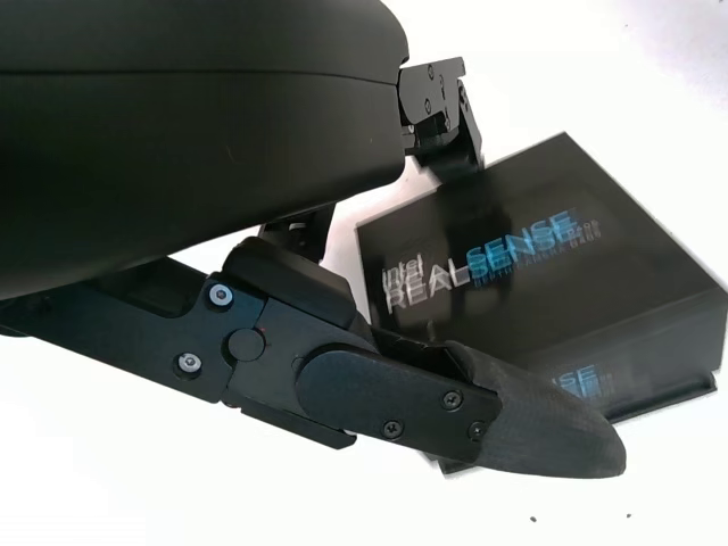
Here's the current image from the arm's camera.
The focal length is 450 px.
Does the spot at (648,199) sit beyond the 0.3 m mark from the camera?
No

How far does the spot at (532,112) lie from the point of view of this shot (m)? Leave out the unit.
0.215

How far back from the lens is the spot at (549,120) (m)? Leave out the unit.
0.211

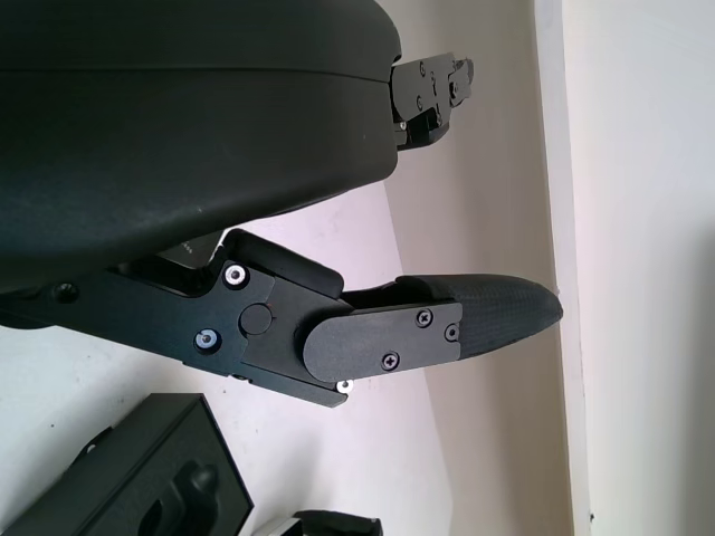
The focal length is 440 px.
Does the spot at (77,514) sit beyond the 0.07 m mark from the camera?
Yes

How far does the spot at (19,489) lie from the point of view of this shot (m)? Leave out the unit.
0.174

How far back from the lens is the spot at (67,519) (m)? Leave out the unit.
0.162

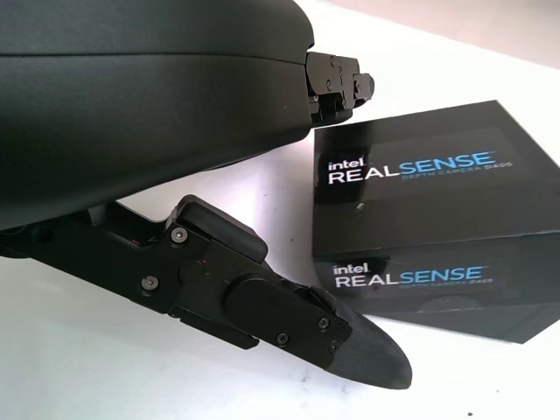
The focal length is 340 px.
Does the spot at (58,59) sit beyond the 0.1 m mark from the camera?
No

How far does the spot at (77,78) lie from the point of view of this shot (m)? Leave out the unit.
0.047

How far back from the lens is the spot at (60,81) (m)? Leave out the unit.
0.046

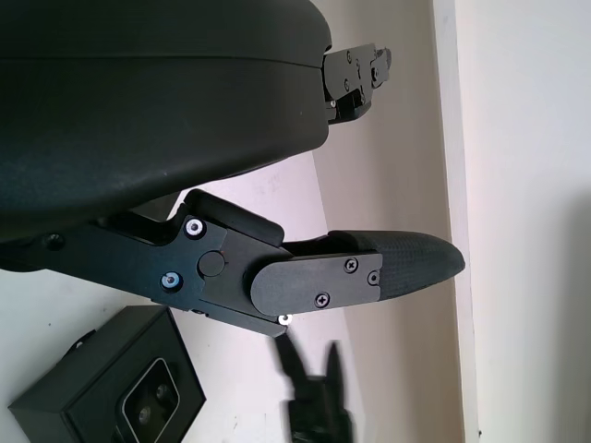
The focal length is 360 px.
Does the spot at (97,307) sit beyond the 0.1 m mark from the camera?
Yes

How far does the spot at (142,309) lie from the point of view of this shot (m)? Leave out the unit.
0.234

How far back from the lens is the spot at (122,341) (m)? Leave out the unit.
0.202

